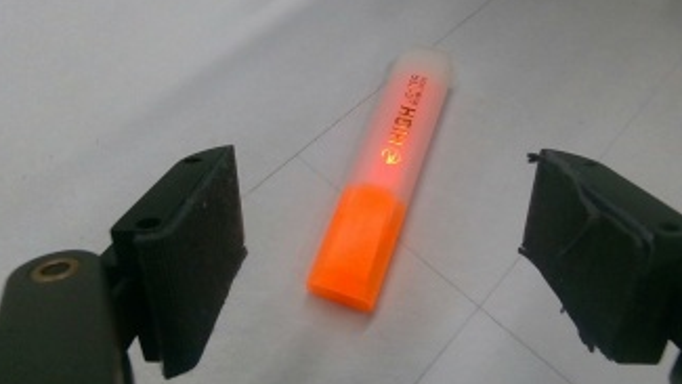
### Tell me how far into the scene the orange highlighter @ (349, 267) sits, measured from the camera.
It's about 151 mm away.

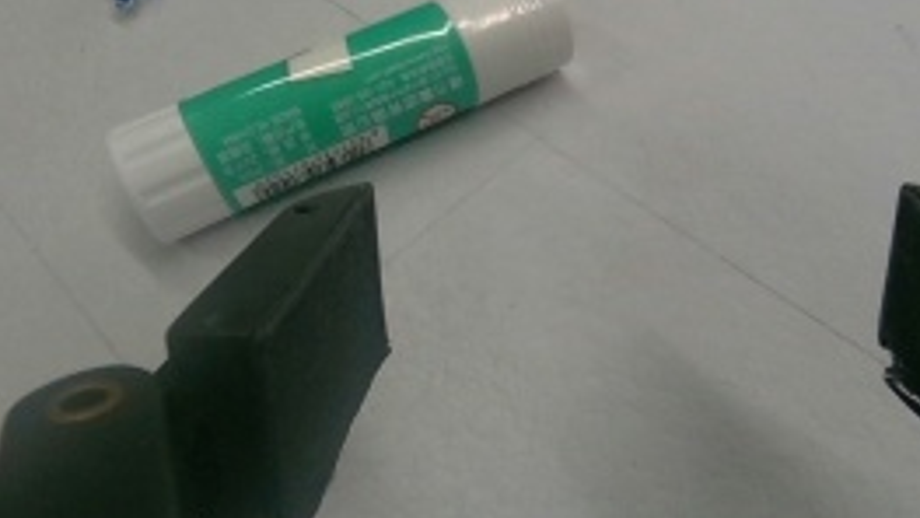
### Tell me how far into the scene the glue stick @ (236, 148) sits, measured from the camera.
It's about 147 mm away.

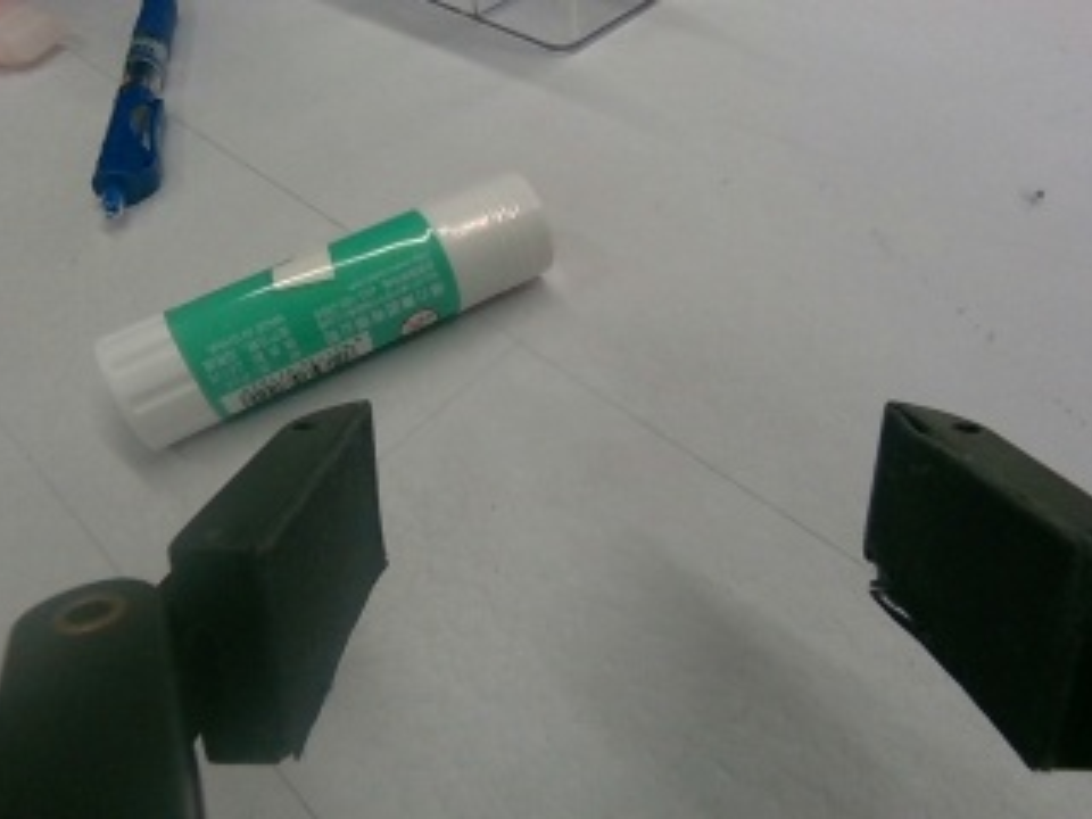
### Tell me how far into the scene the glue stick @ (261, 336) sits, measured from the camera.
It's about 149 mm away.

